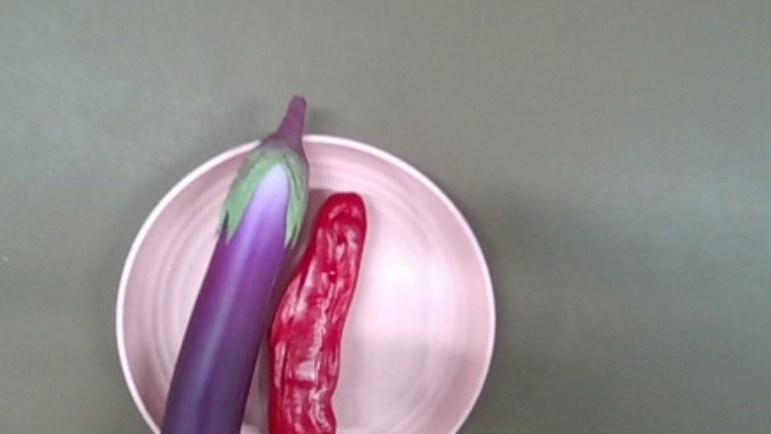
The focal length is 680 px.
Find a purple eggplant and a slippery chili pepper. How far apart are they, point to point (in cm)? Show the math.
Purple eggplant: at (266, 204), depth ≈ 31.8 cm
Slippery chili pepper: at (304, 338), depth ≈ 34.0 cm
Offset in the image plane ≈ 6.7 cm
Depth offset = 34.0 - 31.8 = 2.2 cm
Straight-line distance = sqrt(offset in the image plane^2 + depth offset^2) = sqrt(6.7^2 + 2.2^2) = 7.1 cm
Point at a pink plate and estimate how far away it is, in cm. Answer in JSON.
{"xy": [418, 341], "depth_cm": 38.2}
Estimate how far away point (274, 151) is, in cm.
32.1
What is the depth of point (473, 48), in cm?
36.9
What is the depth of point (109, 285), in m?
0.378
